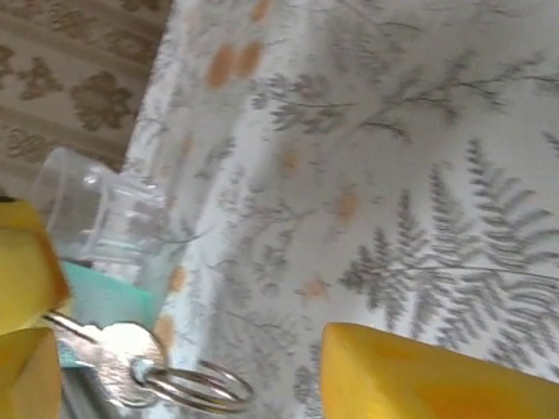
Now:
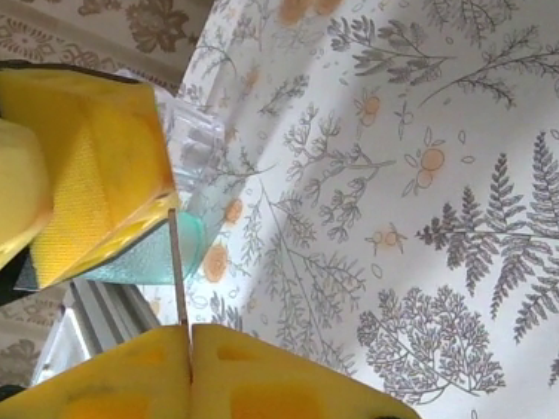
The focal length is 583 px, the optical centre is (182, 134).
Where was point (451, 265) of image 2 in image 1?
[370, 307]
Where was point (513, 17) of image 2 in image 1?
[401, 59]
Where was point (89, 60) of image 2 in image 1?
[36, 143]
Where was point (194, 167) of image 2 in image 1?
[138, 239]
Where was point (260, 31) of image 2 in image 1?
[192, 99]
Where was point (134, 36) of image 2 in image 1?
[79, 116]
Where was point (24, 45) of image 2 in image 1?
out of view
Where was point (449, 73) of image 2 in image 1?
[354, 118]
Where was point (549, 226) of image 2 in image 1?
[451, 256]
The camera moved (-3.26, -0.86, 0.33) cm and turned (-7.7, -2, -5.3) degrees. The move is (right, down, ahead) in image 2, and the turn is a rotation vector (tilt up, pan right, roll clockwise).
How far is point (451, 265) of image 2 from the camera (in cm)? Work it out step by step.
Same point in image 1: (370, 307)
Lens distortion: small
With the camera's turn undone = (370, 307) rotated by (7.7, 2, 5.3) degrees = (373, 243)
Shift in x = 373 - 451 = -78 px
Pixels from centre = 373 - 182 = 191 px
Depth = (focal length · move right - pixels from centre · move ahead) / shift = (583 · (-3.26) - 191 · 0.33) / (-78) = (-1900.58 - 63.03) / (-78) = -1963.61 / (-78) = 25.2 cm
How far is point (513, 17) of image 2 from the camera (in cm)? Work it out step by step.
Same point in image 1: (401, 59)
Lens distortion: small
With the camera's turn undone = (401, 59) rotated by (7.7, 2, 5.3) degrees = (440, -1)
Shift in x = 440 - 513 = -73 px
Pixels from centre = 440 - 182 = 258 px
Depth = (focal length · move right - pixels from centre · move ahead) / shift = (583 · (-3.26) - 258 · 0.33) / (-73) = (-1900.58 - 85.14) / (-73) = -1985.72 / (-73) = 27.2 cm
